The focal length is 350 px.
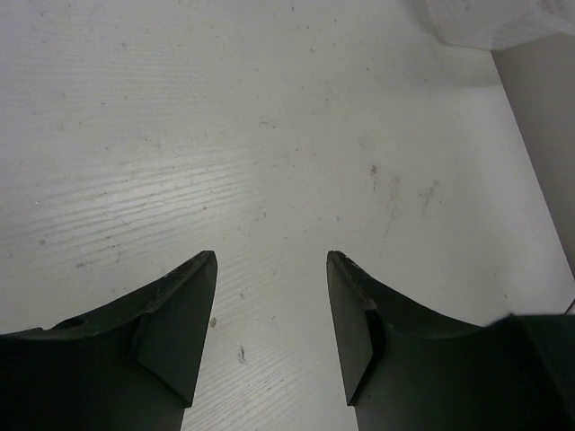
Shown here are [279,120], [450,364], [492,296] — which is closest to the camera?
[450,364]

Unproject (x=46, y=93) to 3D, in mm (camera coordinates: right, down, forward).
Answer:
(-123, -67, 182)

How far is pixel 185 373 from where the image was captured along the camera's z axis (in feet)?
0.353

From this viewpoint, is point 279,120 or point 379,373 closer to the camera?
point 379,373

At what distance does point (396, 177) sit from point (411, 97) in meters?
0.109

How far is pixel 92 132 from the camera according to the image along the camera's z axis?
0.191 meters

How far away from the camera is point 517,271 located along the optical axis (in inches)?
17.28

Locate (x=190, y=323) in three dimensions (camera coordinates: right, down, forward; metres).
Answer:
(-0.029, 0.034, 0.114)

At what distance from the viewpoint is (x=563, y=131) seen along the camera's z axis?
0.548 meters

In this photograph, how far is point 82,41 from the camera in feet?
0.650

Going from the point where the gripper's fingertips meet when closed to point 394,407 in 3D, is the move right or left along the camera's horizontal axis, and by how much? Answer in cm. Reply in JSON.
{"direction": "right", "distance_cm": 2.7}

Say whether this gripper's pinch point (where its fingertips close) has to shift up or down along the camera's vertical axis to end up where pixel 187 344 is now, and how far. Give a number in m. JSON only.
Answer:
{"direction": "down", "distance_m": 0.022}

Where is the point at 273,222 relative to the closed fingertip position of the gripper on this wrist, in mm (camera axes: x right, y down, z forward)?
(0, -15, 97)

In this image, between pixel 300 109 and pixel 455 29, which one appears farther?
pixel 455 29

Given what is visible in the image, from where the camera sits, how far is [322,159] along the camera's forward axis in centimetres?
28.6

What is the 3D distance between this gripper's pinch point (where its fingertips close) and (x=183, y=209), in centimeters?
8.5

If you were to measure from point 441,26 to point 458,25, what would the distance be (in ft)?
0.072

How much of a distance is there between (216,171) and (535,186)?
0.526 m

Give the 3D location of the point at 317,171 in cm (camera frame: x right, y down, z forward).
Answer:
(2.9, -4.0, 28.0)

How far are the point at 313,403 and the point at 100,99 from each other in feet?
0.760

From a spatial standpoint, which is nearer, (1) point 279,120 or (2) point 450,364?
(2) point 450,364

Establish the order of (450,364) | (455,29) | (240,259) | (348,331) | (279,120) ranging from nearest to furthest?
(450,364) < (348,331) < (240,259) < (279,120) < (455,29)

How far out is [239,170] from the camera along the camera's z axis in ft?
0.786

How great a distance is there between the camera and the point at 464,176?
41.3 centimetres

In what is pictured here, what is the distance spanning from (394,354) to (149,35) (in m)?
0.239

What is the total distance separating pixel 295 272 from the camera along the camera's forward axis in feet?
0.812

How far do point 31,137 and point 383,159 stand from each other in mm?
273
